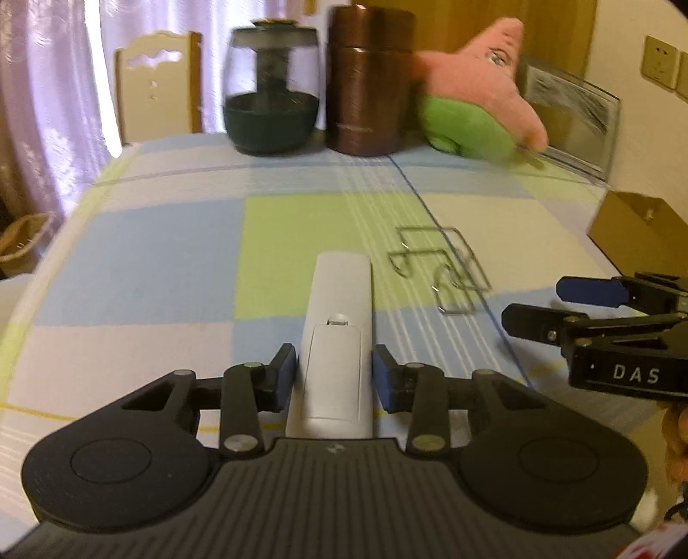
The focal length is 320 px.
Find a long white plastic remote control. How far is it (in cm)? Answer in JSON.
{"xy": [330, 404], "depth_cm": 12.7}
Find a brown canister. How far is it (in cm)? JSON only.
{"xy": [371, 41], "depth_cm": 29.1}
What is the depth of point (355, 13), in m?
0.269
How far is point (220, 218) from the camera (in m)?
0.268
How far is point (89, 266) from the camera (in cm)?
21.2
